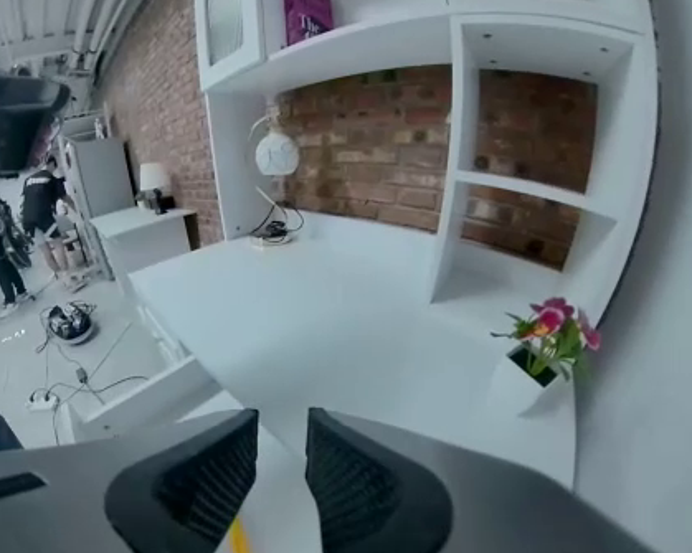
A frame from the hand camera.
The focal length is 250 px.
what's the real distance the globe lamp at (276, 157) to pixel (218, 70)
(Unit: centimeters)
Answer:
31.1 centimeters
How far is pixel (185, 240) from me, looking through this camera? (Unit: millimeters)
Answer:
1479 millimeters
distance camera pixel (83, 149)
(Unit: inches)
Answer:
55.8 inches
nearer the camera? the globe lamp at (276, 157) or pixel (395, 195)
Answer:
The globe lamp at (276, 157)
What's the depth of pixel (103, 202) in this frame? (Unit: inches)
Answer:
67.0 inches
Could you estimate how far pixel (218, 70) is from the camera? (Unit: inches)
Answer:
20.9 inches
